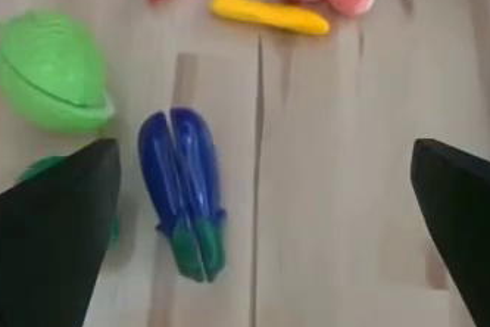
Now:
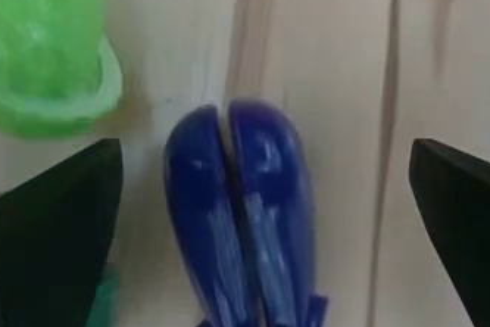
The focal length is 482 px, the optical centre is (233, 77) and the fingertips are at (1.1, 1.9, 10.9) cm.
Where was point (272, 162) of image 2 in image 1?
[192, 135]
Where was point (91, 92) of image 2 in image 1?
[101, 108]
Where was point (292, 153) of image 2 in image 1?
[205, 135]
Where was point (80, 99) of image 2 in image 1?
[95, 110]
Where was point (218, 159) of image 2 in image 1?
[165, 134]
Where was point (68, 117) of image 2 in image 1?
[90, 116]
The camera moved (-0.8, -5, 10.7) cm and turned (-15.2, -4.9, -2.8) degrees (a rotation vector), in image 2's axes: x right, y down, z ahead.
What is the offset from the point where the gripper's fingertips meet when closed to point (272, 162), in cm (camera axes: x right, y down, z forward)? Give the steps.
Match in image 1: (192, 135)
Lens distortion: small
With the camera's turn undone = (192, 135) rotated by (15.2, 4.9, 2.8) degrees = (234, 5)
Shift in y = 5 - 162 = -157 px
Pixels from centre = 5 - 77 = -72 px
Depth = (focal length × move down - pixels from centre × move ahead) / shift = (482 × (-5) - (-72) × 10.7) / (-157) = (-2410 - (-770.4)) / (-157) = -1639.6 / (-157) = 10.4 cm
Right of the camera = (x - centre x) × depth / focal length = (272 - 233) × 10.4 / 482 = 0.8 cm
Down from the camera = (y - centre y) × depth / focal length = (162 - 77) × 10.4 / 482 = 1.8 cm
From the fingertips = (right, down, depth) - fingertips = (0.8, 1.8, 10.4) - (1.1, 1.9, 10.9) = (-0.3, -0.1, -0.5) cm
Would closing now pinch that exact spot? yes
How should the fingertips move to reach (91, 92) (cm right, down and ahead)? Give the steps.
Match in image 1: (101, 108)
Lens distortion: small
With the camera's turn undone = (101, 108) rotated by (15.2, 4.9, 2.8) degrees = (144, -26)
Shift in y = -26 - 92 = -118 px
Pixels from centre = -26 - 77 = -103 px
Depth = (focal length × move down - pixels from centre × move ahead) / shift = (482 × (-5) - (-103) × 10.7) / (-118) = (-2410 - (-1102.1)) / (-118) = -1307.9 / (-118) = 11.1 cm
Right of the camera = (x - centre x) × depth / focal length = (91 - 233) × 11.1 / 482 = -3.3 cm
Down from the camera = (y - centre y) × depth / focal length = (92 - 77) × 11.1 / 482 = 0.3 cm
From the fingertips = (right, down, depth) - fingertips = (-3.3, 0.3, 11.1) - (1.1, 1.9, 10.9) = (-4.4, -1.6, 0.2) cm
Would closing now pinch that exact spot? maybe
